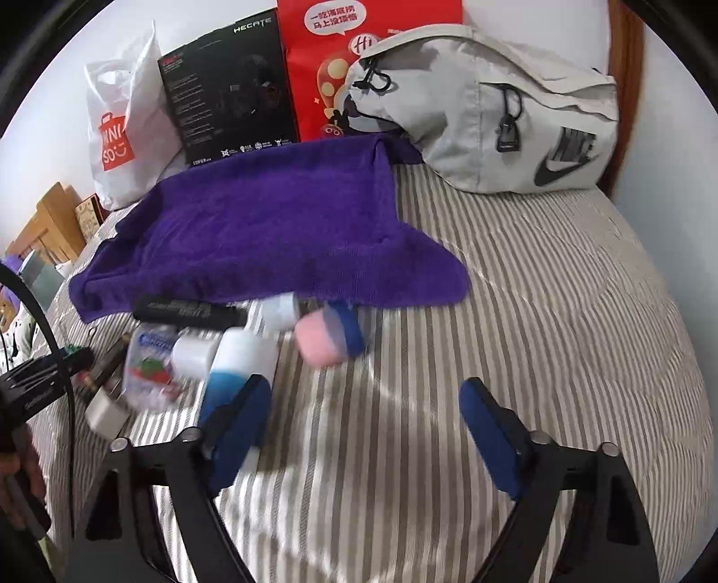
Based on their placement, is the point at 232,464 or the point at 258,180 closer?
the point at 232,464

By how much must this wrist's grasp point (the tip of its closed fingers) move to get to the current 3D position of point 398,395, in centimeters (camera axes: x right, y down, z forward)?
(1.8, 1.4, 1.7)

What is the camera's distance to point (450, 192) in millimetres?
262

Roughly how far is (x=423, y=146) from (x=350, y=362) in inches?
9.51

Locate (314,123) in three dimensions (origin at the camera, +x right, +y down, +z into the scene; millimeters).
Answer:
(-69, -248, 316)

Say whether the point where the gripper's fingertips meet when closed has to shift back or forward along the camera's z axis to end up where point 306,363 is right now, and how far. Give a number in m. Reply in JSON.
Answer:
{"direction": "forward", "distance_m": 0.033}

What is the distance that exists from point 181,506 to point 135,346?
0.14m

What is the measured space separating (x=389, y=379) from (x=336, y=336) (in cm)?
3.9

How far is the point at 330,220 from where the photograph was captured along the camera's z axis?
23.6 centimetres

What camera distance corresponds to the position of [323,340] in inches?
6.00

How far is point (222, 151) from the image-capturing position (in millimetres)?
358

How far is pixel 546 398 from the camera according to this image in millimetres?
134

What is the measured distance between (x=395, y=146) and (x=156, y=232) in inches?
12.26

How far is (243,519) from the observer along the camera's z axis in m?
0.10

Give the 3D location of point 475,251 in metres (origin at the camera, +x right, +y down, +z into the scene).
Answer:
(0.090, -0.043, 0.208)

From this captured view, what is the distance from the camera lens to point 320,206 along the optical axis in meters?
0.25

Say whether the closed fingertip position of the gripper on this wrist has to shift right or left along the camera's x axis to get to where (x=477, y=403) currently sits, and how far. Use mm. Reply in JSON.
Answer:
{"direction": "right", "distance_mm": 41}

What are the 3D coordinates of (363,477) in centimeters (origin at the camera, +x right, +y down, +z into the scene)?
(-0.1, 8.8, 12.0)

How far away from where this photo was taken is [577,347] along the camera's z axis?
0.491 ft

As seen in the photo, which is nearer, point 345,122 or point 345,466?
point 345,466

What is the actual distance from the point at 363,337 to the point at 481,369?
7.4 cm

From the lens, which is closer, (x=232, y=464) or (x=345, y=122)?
(x=232, y=464)

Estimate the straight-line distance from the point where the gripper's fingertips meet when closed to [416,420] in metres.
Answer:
0.04

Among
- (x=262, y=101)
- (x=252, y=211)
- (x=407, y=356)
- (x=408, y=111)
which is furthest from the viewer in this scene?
(x=262, y=101)

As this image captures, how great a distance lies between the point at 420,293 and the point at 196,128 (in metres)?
0.44

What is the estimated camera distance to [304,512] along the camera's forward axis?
0.11 m

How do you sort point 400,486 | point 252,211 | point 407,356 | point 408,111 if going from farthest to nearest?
point 252,211
point 408,111
point 407,356
point 400,486
